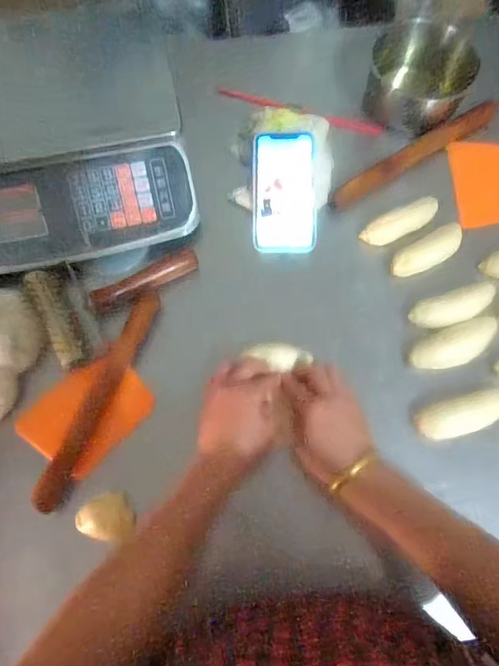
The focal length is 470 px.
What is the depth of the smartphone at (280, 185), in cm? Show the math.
Opposite edges: (284, 132), (284, 254)
True span across the view ≈ 15.1 cm
Apparent span = 254 - 132 = 122 px
Depth = focal length * true span / apparent span = 470 * 15.1 / 122 = 58.2 cm
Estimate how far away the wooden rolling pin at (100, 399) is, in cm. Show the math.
Opposite edges: (151, 290), (41, 513)
True span across the view ≈ 26.3 cm
Apparent span = sqrt((151 - 41)^2 + (513 - 290)^2) = 249 px
Depth = focal length * true span / apparent span = 470 * 26.3 / 249 = 49.6 cm
